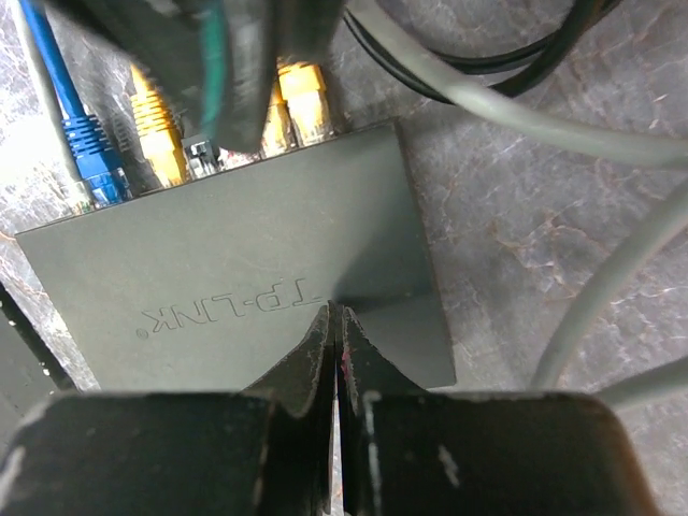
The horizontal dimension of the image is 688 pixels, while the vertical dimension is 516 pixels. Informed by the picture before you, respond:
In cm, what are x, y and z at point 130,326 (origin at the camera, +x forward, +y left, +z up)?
(17.6, 8.9, -2.8)

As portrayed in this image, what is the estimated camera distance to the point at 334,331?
12.1 cm

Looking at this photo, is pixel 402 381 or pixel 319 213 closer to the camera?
pixel 402 381

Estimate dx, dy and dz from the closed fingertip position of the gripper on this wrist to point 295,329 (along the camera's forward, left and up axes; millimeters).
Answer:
(14, 16, -7)

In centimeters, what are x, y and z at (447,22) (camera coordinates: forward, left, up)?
(13.7, -3.5, 7.8)

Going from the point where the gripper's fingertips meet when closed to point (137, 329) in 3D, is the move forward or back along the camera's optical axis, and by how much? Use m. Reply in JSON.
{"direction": "forward", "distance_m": 0.027}

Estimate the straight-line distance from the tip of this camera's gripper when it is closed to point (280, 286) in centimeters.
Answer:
2.5

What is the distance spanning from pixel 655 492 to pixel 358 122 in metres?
0.215

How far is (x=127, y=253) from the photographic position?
0.535ft

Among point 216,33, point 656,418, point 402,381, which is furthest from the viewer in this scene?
point 656,418

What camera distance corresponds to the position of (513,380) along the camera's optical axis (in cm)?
18.4

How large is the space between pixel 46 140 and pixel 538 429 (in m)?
0.213

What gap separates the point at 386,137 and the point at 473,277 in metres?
0.071

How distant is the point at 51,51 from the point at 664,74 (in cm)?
20.4

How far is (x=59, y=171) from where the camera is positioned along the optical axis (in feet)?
0.601

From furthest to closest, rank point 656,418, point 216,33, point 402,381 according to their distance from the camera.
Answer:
point 656,418, point 402,381, point 216,33

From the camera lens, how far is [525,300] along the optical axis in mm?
169

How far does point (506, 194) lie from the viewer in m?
0.155

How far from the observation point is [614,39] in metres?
0.131

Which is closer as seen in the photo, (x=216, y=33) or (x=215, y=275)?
(x=216, y=33)

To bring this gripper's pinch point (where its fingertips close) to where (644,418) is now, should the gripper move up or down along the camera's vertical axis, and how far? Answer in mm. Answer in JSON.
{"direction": "down", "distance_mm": 48}

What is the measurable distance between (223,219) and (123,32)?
0.083 m

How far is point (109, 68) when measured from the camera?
162 mm

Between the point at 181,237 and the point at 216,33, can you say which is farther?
the point at 181,237

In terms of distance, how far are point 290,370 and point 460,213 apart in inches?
3.89

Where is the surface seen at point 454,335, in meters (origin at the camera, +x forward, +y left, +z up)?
(0.181, -0.048, -0.033)

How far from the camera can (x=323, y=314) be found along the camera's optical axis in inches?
5.37
